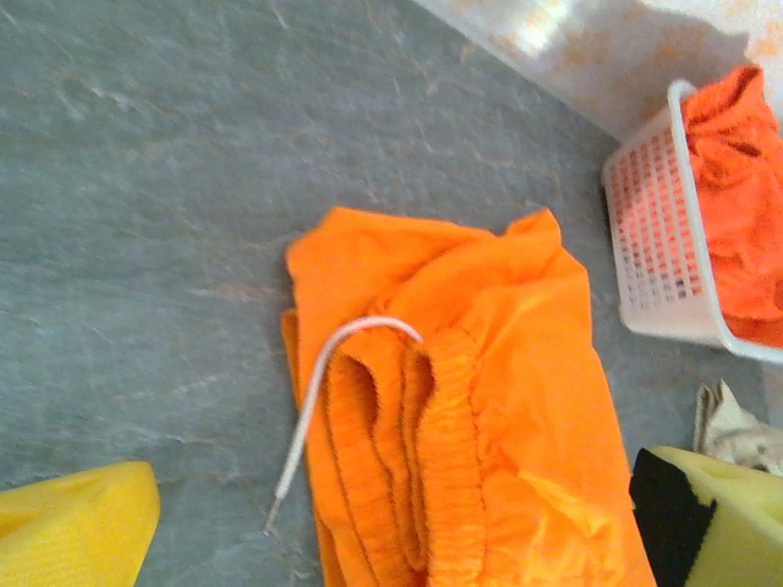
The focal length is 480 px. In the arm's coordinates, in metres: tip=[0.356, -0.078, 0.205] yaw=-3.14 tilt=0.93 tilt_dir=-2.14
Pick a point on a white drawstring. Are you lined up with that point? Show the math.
White drawstring: at (373, 321)
Going straight down, the gripper lands at: (176, 453)
Offset right in the image ≈ 0.094 m
Offset up in the image ≈ 0.074 m
Image right, in the arm's axes = (cos(yaw), sin(yaw)) = (cos(-3.14), sin(-3.14)) = (-1.000, -0.002)
Image up, in the arm's axes = (-sin(yaw), cos(yaw)) = (0.002, -1.000)
Move = offset right * image right + offset up * image up = 0.094 * (-1.000, -0.002) + 0.074 * (0.002, -1.000) = (-0.094, -0.074) m
Target = tip + move = (0.356, -0.078) + (-0.094, -0.074) = (0.262, -0.152) m
Distance to move = sqrt((-0.094)^2 + (-0.074)^2) = 0.120 m
Lined up (within 0.02 m)? 0.120 >= 0.02, so no
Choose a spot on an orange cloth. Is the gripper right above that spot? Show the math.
Orange cloth: at (466, 457)
Going straight down, the gripper lands at: (176, 453)
Offset right in the image ≈ 0.150 m
Offset up in the image ≈ -0.004 m
Image right, in the arm's axes = (cos(yaw), sin(yaw)) = (cos(-3.14), sin(-3.14)) = (-1.000, -0.002)
Image up, in the arm's axes = (-sin(yaw), cos(yaw)) = (0.002, -1.000)
Move = offset right * image right + offset up * image up = 0.150 * (-1.000, -0.002) + (-0.004) * (0.002, -1.000) = (-0.150, 0.004) m
Target = tip + move = (0.356, -0.078) + (-0.150, 0.004) = (0.206, -0.074) m
Distance to move = sqrt((-0.150)^2 + 0.004^2) = 0.150 m
Lined up (within 0.02 m)? 0.150 >= 0.02, so no
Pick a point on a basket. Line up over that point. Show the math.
Basket: at (658, 243)
Going straight down, the gripper lands at: (176, 453)
Offset right in the image ≈ 0.388 m
Offset up in the image ≈ 0.178 m
Image right, in the arm's axes = (cos(yaw), sin(yaw)) = (cos(-3.14), sin(-3.14)) = (-1.000, -0.002)
Image up, in the arm's axes = (-sin(yaw), cos(yaw)) = (0.002, -1.000)
Move = offset right * image right + offset up * image up = 0.388 * (-1.000, -0.002) + 0.178 * (0.002, -1.000) = (-0.388, -0.179) m
Target = tip + move = (0.356, -0.078) + (-0.388, -0.179) = (-0.032, -0.257) m
Distance to move = sqrt((-0.388)^2 + (-0.179)^2) = 0.427 m
Lined up already (within 0.02 m)? 0.427 >= 0.02, so no
